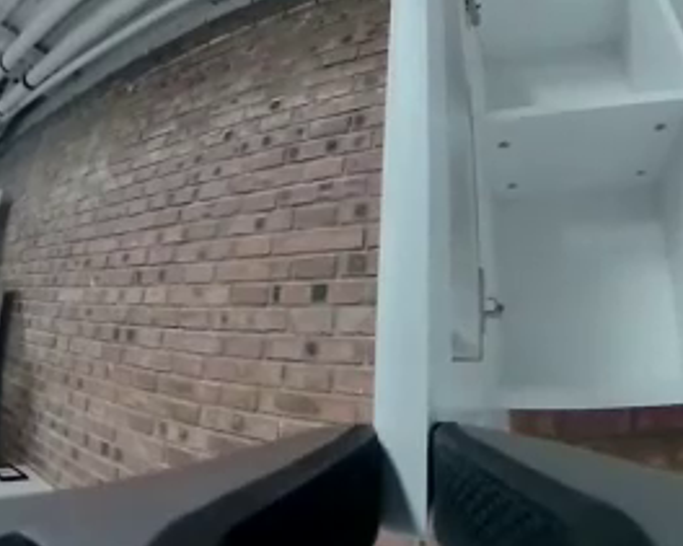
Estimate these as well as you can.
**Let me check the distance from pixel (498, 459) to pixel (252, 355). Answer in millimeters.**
About 861 mm.

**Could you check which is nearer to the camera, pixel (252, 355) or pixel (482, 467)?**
Pixel (482, 467).

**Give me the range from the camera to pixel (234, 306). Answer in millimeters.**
About 952 mm.

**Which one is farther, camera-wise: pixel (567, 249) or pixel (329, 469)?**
Pixel (567, 249).

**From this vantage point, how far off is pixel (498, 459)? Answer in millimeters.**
About 81 mm.

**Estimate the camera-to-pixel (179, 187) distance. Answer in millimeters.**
About 1174 mm.

